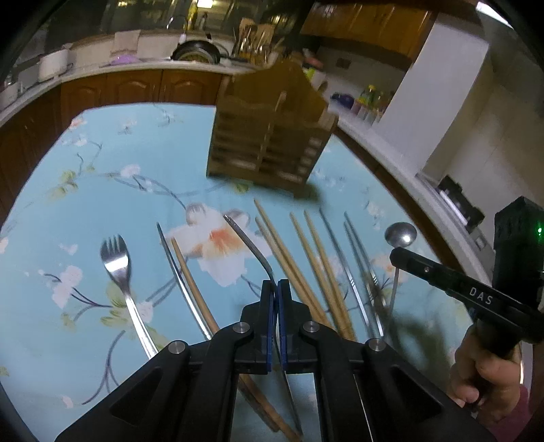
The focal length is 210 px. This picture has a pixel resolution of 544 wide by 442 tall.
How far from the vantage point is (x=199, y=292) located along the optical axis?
0.563ft

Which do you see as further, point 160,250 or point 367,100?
point 367,100

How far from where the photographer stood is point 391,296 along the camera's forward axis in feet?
0.756

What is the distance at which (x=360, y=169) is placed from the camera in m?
0.513

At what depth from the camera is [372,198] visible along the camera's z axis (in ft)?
1.368

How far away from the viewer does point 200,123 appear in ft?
1.271

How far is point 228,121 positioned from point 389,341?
1.075 ft

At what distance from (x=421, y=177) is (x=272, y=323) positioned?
0.694 m

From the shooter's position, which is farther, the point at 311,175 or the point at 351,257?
the point at 311,175

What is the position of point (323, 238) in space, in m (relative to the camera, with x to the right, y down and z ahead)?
(0.065, 0.008, 0.274)

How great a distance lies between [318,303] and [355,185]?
31.1cm

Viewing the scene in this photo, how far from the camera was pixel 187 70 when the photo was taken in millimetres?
829

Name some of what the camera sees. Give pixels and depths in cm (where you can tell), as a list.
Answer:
- metal fork (250, 243)
- wooden slatted utensil holder (268, 143): 24.9 cm
- floral blue tablecloth (102, 190): 19.5 cm

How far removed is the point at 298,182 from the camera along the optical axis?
0.298 metres

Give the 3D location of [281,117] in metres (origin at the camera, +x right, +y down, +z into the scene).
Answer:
(0.007, -0.137, 0.223)

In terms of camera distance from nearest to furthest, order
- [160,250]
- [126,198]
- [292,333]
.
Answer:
[292,333] < [160,250] < [126,198]

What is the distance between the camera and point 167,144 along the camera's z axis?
11.84 inches

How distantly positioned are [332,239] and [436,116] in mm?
845
